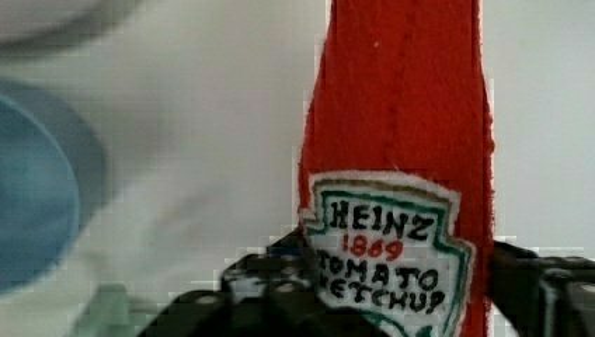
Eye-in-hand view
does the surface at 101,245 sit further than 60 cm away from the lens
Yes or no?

no

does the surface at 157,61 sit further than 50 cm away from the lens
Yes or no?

no

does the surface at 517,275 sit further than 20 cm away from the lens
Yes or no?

no

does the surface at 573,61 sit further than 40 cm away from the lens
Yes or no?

no

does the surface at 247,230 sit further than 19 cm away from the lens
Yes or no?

yes

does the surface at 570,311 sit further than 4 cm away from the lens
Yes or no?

yes

